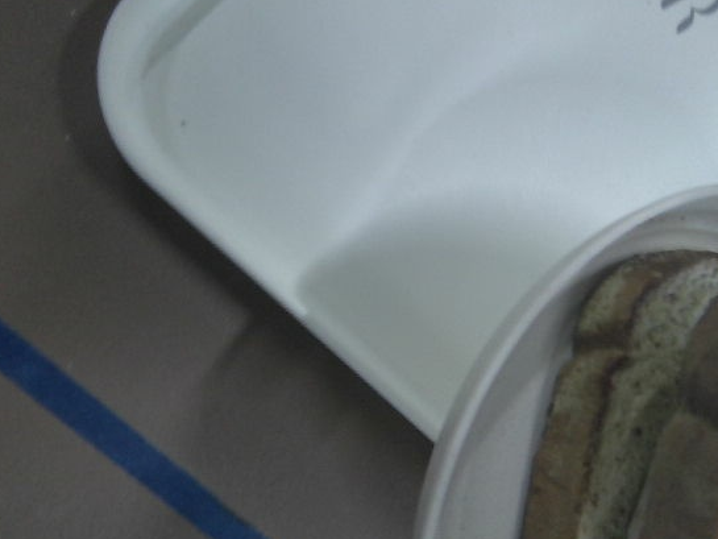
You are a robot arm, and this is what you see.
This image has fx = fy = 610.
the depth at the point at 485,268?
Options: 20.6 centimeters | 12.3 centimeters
20.6 centimeters

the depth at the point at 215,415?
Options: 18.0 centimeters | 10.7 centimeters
18.0 centimeters

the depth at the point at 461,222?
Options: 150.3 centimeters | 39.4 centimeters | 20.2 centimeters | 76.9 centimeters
20.2 centimeters

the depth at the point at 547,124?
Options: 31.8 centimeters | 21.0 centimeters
21.0 centimeters

